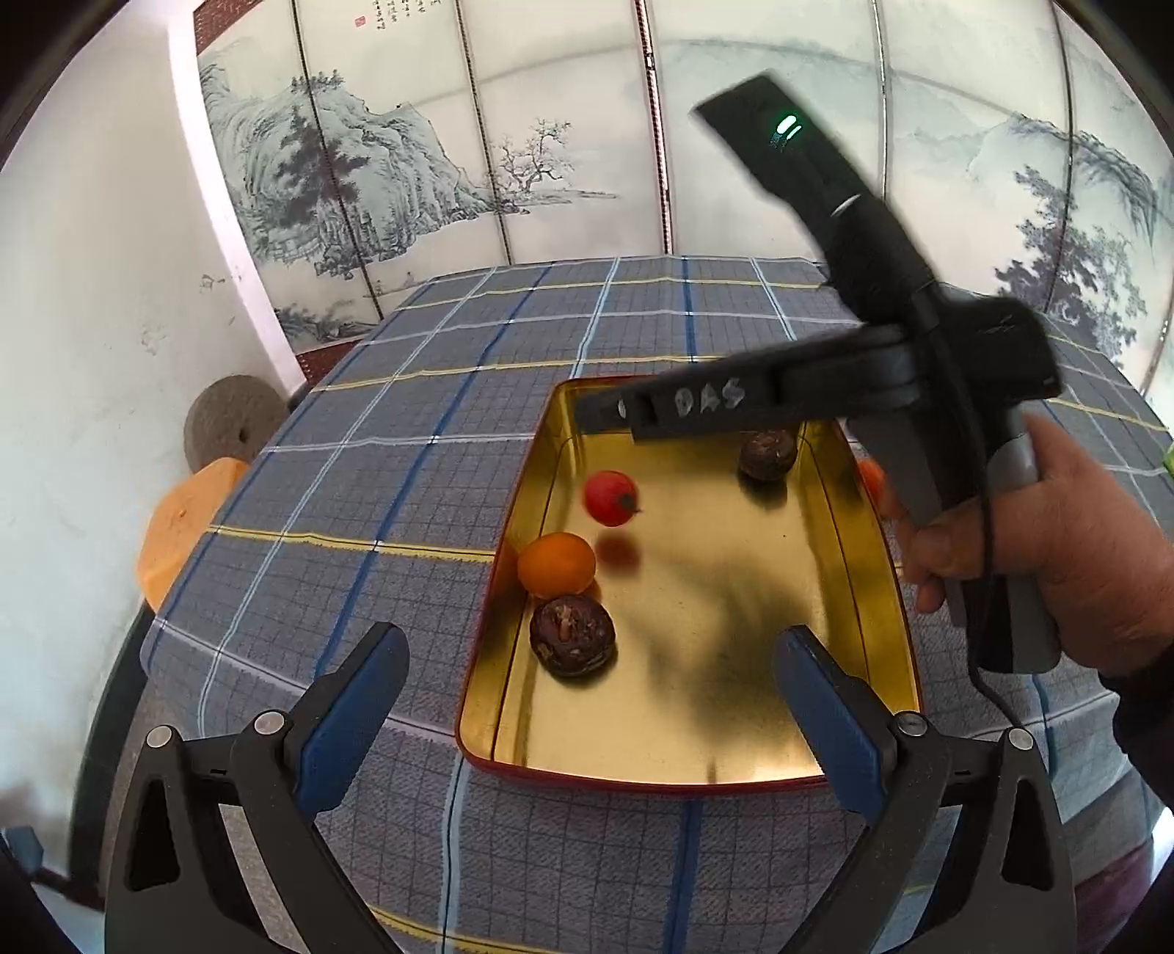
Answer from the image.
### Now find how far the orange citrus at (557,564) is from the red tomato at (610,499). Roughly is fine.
5 centimetres

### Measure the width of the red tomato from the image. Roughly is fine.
3 centimetres

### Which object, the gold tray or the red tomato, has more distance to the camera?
The red tomato

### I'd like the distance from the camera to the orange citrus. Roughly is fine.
21 centimetres

